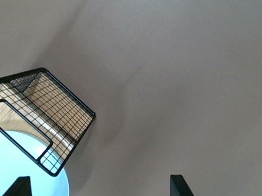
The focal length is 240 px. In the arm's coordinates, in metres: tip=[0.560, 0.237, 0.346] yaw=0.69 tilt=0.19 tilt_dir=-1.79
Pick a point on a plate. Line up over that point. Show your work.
Plate: pixel (0, 178)
Spot straight below the gripper: (134, 84)
Offset right in the picture: about -0.215 m
Offset up in the picture: about -0.134 m
Picture right, in the arm's axes = (cos(yaw), sin(yaw)) = (cos(0.69), sin(0.69)) = (0.771, 0.637)
Picture up, in the arm's axes = (-sin(yaw), cos(yaw)) = (-0.637, 0.771)
Move = offset right * picture right + offset up * picture up = -0.215 * (0.771, 0.637) + (-0.134) * (-0.637, 0.771) = (-0.080, -0.240) m
New position = tip + move = (0.560, 0.237) + (-0.080, -0.240) = (0.480, -0.003) m
Distance to move = sqrt((-0.080)^2 + (-0.240)^2) = 0.253 m
Lined up already (within 0.02 m)? 0.253 >= 0.02, so no
